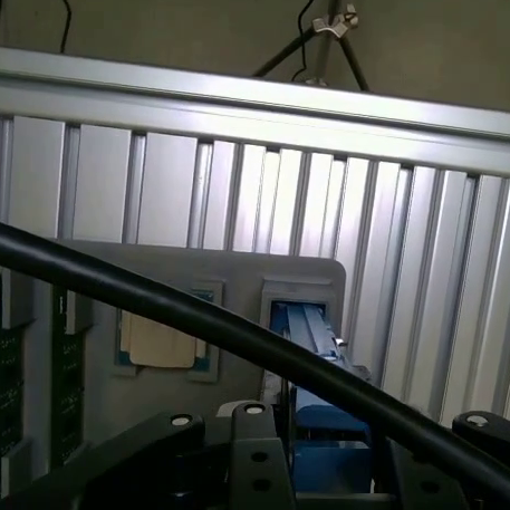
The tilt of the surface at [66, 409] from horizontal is 69°.
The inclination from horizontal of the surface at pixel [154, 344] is 5°.
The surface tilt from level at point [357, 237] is 0°.
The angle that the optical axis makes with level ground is 85°.
